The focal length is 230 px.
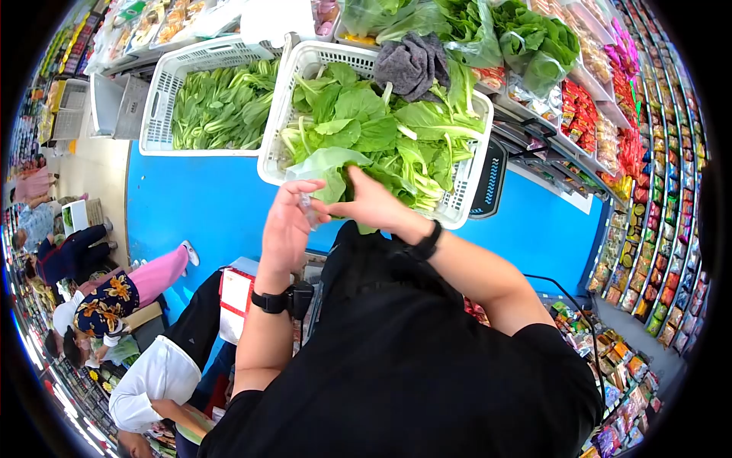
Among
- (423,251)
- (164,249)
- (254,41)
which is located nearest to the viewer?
(423,251)

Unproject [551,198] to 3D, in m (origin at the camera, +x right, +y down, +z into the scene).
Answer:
(1.836, -0.203, 1.693)

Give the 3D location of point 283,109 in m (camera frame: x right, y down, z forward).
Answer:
(-0.221, -0.319, 0.598)

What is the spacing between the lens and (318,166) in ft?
1.666

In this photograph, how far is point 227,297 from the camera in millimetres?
1178

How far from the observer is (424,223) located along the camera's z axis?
370mm

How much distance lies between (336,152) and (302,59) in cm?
34.0

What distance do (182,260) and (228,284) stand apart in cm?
64.1

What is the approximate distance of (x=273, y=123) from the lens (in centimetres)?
56.9

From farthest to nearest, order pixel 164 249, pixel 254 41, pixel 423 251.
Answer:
pixel 164 249 > pixel 254 41 > pixel 423 251

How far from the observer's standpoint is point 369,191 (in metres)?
0.397

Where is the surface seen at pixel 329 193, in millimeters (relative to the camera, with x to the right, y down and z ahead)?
(-64, -54, 483)

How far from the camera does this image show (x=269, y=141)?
57.7 cm

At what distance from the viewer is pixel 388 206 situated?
38.7 centimetres

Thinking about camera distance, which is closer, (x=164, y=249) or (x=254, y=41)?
(x=254, y=41)

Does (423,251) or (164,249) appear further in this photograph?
(164,249)

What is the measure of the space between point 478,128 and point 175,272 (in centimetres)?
197.9

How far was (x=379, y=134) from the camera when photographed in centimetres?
63.1

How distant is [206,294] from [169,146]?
0.939 meters

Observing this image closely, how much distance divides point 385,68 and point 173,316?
263.9 cm

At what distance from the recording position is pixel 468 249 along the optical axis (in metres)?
0.335

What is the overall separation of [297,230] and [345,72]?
0.530 m
